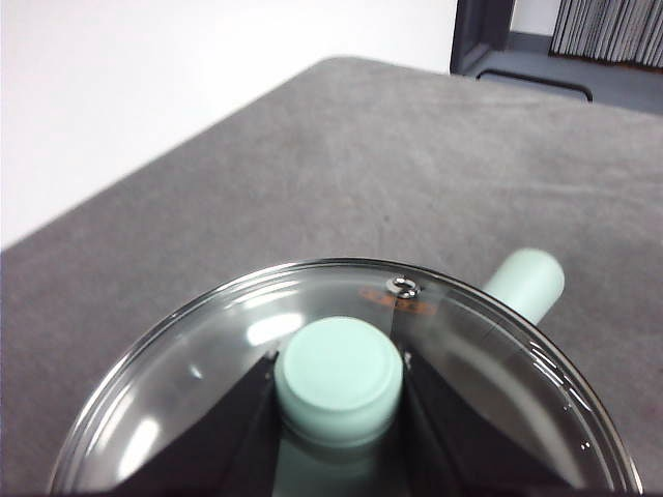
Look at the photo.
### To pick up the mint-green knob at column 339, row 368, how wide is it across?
2.7 cm.

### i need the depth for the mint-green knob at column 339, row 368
10.9 cm.

